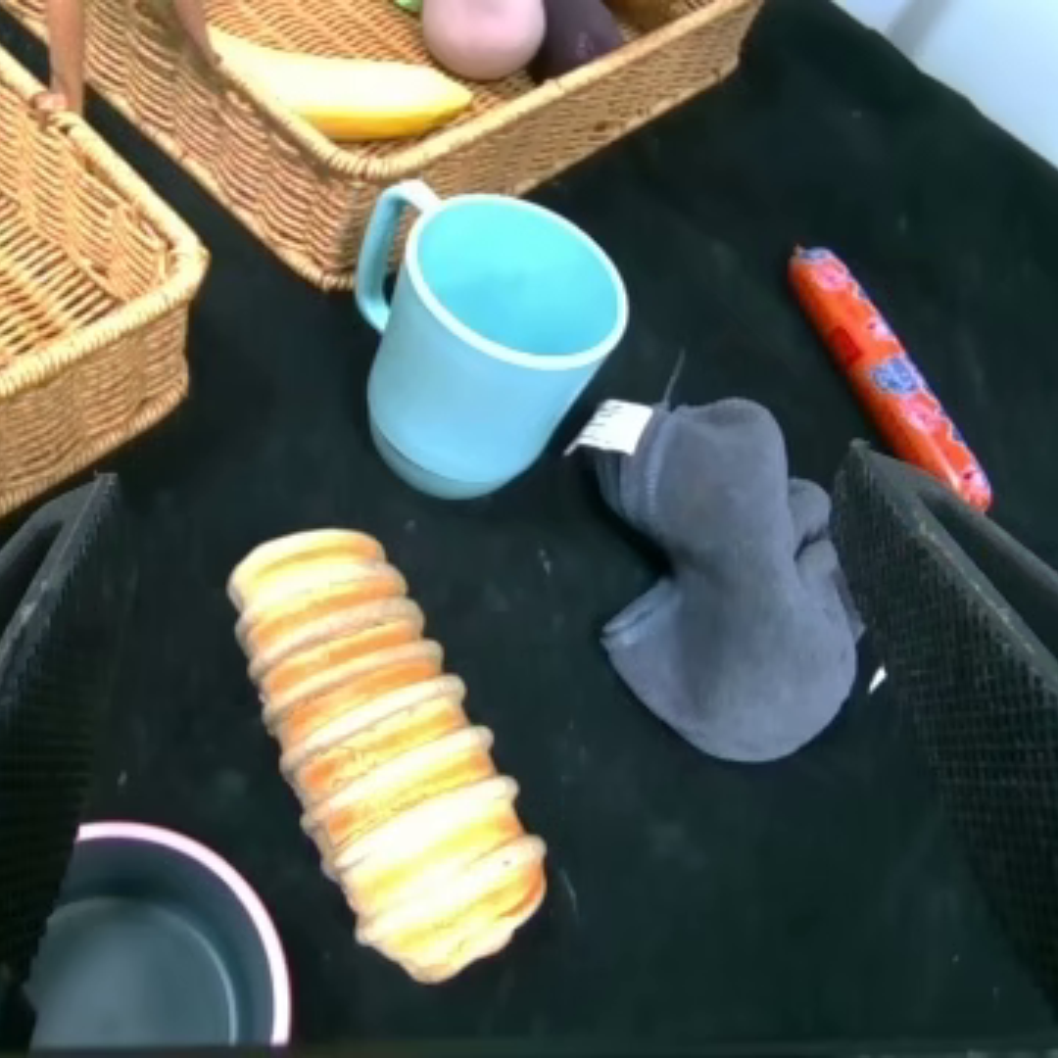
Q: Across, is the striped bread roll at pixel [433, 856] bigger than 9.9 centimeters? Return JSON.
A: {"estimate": false}
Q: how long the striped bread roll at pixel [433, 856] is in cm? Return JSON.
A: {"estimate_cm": 14.1}
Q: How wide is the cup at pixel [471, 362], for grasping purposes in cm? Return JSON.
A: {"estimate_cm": 7.8}
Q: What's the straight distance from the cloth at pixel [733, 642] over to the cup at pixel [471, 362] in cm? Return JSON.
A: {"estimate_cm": 14.0}
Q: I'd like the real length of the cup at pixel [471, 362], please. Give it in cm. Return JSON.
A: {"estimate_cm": 11.3}
